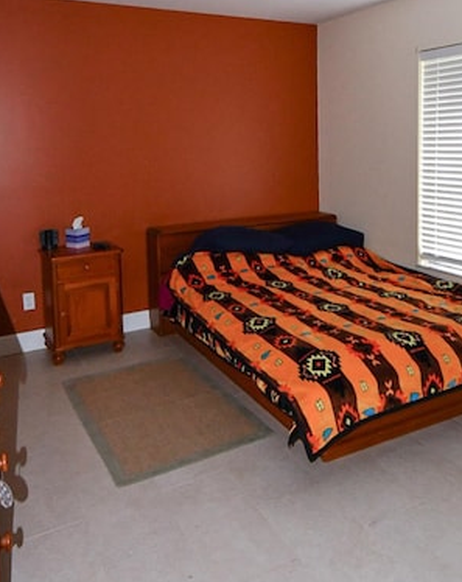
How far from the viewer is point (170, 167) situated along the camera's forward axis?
4.74 m

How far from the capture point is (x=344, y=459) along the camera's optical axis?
2.80 m

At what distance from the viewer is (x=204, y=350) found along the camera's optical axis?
3700 mm

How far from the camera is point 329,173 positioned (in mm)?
5371

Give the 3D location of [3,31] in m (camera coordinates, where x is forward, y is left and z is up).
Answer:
(4.06, 1.42, 1.61)

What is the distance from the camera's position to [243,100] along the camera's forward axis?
500 centimetres

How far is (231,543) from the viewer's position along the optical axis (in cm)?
223

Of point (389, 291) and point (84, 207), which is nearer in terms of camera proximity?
point (389, 291)

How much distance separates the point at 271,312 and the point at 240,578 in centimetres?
159

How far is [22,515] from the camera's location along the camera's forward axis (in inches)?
95.8

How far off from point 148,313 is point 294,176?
1739mm

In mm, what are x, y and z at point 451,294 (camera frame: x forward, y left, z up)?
(3682, -1313, -32)

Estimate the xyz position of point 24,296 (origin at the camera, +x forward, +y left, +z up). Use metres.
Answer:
(4.33, 1.42, -0.05)

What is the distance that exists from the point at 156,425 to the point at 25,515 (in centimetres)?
87

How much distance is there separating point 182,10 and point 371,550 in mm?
3894

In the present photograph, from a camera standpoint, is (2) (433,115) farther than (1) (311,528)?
Yes

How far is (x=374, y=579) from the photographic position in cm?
202

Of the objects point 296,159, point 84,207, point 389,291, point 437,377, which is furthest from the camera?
point 296,159

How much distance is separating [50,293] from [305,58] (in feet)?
9.45

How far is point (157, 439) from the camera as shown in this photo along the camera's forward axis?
119 inches

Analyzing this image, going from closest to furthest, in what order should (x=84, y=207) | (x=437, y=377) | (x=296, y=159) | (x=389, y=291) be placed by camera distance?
(x=437, y=377) → (x=389, y=291) → (x=84, y=207) → (x=296, y=159)

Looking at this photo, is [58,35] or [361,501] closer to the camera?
[361,501]

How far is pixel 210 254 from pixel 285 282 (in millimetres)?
595
